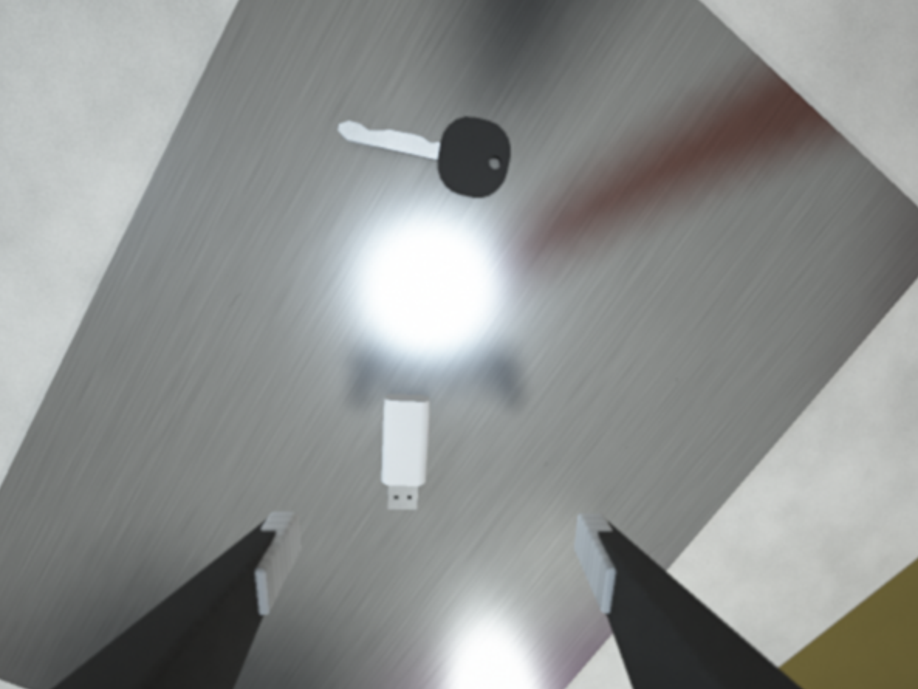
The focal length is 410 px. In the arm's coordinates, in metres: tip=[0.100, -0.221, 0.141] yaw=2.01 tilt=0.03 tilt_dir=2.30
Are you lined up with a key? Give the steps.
Key: pixel (452, 152)
Going straight down, the gripper lands at: (438, 442)
Error right in the picture ≈ 0.002 m
Error up in the picture ≈ 0.108 m
Picture right, in the arm's axes = (cos(yaw), sin(yaw)) = (cos(2.01), sin(2.01)) = (-0.425, 0.905)
Picture up, in the arm's axes = (-sin(yaw), cos(yaw)) = (-0.905, -0.425)
Move = error right × picture right + error up × picture up = 0.002 × (-0.425, 0.905) + 0.108 × (-0.905, -0.425) = (-0.099, -0.044) m
Target = tip + move = (0.100, -0.221) + (-0.099, -0.044) = (0.001, -0.265) m
Length of the move = √((-0.099)² + (-0.044)²) = 0.108 m
Lined up (within 0.02 m)? 0.108 ≥ 0.02, so no
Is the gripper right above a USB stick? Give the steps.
USB stick: pixel (404, 448)
Going straight down, the gripper lands at: (438, 442)
Error right in the picture ≈ -0.013 m
Error up in the picture ≈ 0.002 m
Picture right, in the arm's axes = (cos(yaw), sin(yaw)) = (cos(2.01), sin(2.01)) = (-0.425, 0.905)
Picture up, in the arm's axes = (-sin(yaw), cos(yaw)) = (-0.905, -0.425)
Move = error right × picture right + error up × picture up = -0.013 × (-0.425, 0.905) + 0.002 × (-0.905, -0.425) = (0.004, -0.013) m
Target = tip + move = (0.100, -0.221) + (0.004, -0.013) = (0.104, -0.234) m
Length of the move = √(0.004² + (-0.013)²) = 0.014 m
Lined up (within 0.02 m)? 0.014 < 0.02, so yes
